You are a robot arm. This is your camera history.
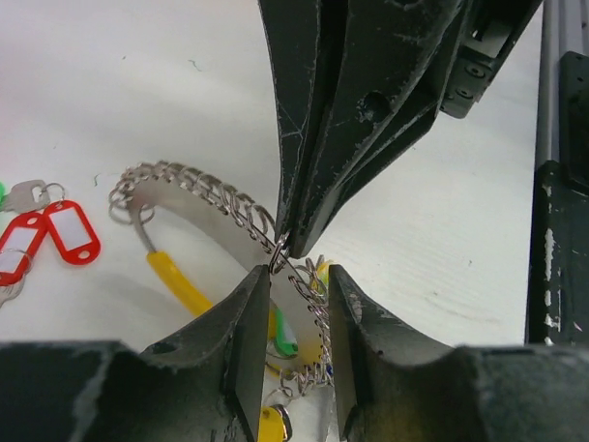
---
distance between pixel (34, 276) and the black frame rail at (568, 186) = 40 cm
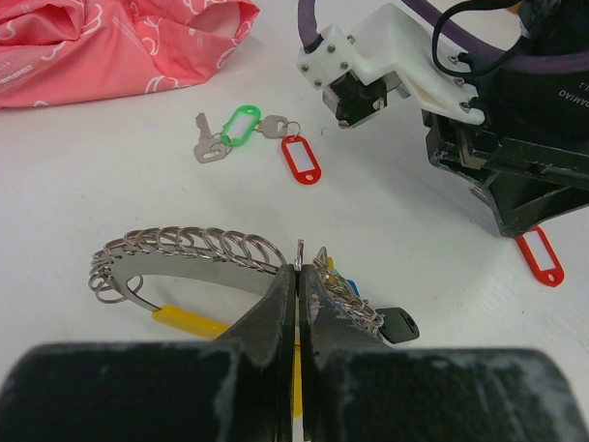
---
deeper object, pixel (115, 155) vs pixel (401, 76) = pixel (115, 155)
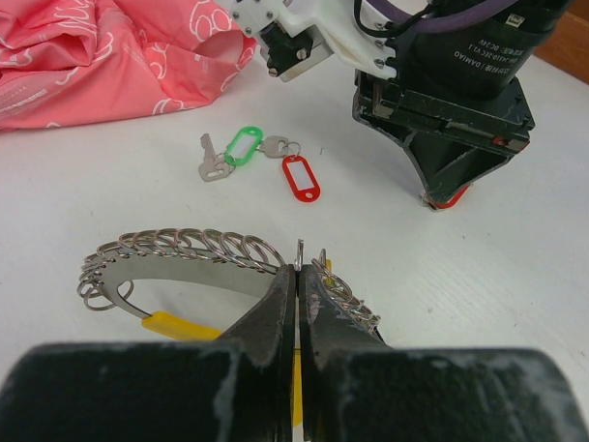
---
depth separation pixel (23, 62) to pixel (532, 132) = 5 cm
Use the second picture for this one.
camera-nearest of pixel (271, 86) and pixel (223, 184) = pixel (223, 184)
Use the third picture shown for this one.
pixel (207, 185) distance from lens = 30 cm
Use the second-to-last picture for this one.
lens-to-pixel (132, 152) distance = 30 cm
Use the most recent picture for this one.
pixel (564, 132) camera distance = 35 cm
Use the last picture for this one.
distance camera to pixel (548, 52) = 40 cm
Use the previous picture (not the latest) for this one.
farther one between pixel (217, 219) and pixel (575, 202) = pixel (217, 219)
